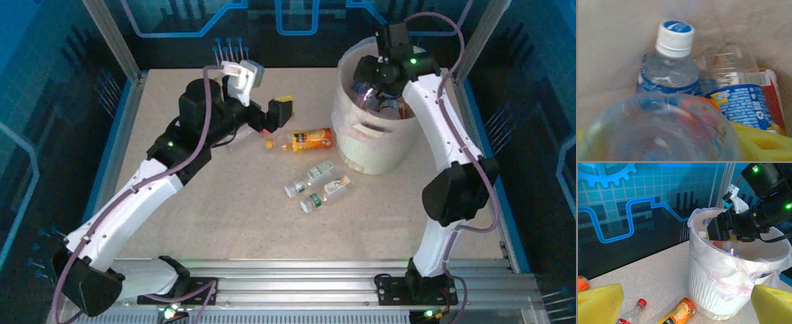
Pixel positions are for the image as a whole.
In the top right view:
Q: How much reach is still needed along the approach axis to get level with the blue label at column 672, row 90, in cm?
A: 4.5 cm
